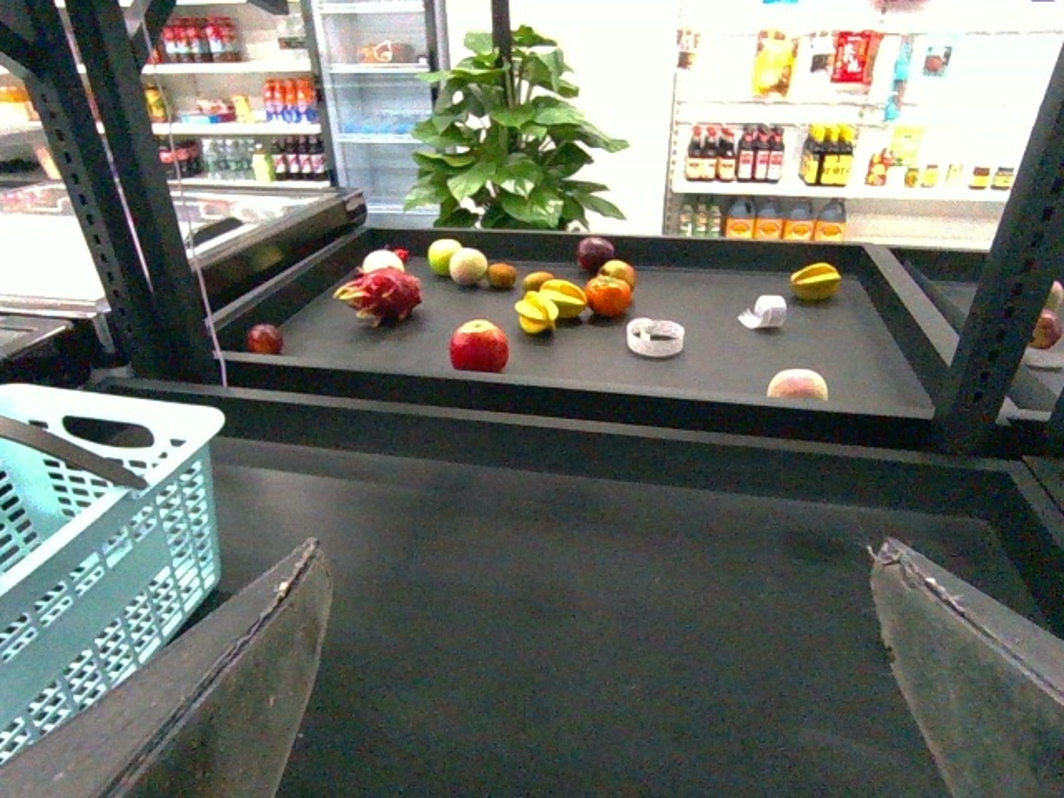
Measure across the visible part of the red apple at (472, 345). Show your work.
Real size ≈ 9.3 cm
Endpoints: (449, 345), (507, 345)
Size in pixels = 507 − 449 = 58 px
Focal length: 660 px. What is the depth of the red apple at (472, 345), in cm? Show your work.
Depth = focal length × real size / size in pixels = 660 × 9.3 / 58 = 105.8 cm
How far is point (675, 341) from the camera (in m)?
1.145
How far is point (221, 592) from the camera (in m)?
0.676
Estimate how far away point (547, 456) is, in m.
0.834
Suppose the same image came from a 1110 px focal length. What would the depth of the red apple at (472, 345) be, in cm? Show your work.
Depth = focal length × real size / size in pixels = 1110 × 9.3 / 58 = 178.0 cm
